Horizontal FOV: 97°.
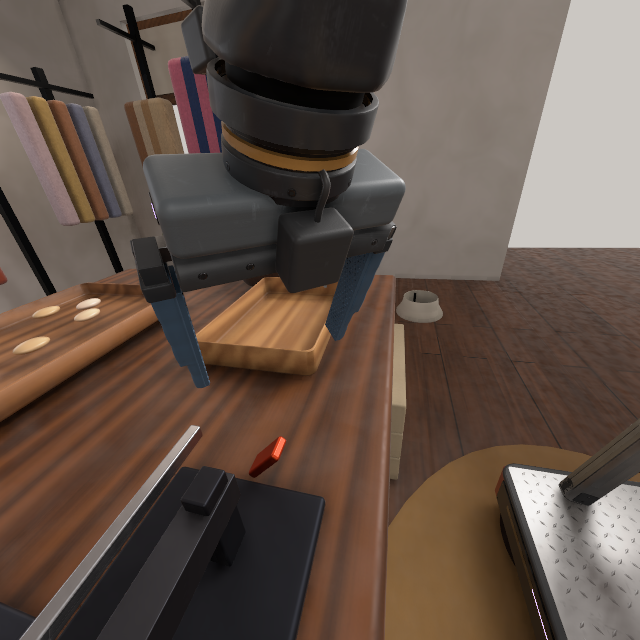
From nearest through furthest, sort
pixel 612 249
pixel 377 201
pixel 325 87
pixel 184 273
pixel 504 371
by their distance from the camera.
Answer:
pixel 325 87, pixel 184 273, pixel 377 201, pixel 504 371, pixel 612 249

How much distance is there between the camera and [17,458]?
34.6 centimetres

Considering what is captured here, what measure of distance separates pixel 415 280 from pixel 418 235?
17.70 inches

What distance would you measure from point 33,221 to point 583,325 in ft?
14.840

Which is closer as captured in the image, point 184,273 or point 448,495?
point 184,273

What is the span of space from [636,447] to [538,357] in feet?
3.877

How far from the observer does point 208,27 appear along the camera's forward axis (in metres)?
0.094

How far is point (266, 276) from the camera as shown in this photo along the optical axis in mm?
745

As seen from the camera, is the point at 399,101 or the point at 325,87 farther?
the point at 399,101

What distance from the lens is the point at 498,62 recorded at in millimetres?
2075

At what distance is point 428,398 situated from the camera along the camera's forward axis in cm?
145.0

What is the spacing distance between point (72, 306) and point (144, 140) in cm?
266.5

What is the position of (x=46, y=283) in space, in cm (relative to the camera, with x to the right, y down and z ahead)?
(-220.2, -29.4, 226.2)

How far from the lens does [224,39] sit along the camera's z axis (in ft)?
0.282

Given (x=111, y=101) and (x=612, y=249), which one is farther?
(x=612, y=249)

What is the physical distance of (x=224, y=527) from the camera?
0.682 feet

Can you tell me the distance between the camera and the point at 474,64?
2110 millimetres

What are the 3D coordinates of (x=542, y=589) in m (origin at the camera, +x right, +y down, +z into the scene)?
(0.513, 0.621, 0.648)

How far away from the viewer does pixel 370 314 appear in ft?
2.061

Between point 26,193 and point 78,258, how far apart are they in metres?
0.644

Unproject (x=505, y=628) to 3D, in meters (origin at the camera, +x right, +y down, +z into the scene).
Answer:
(0.478, 0.794, 0.723)

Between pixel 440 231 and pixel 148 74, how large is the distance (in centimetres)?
293.6

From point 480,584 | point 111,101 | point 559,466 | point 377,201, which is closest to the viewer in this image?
point 377,201
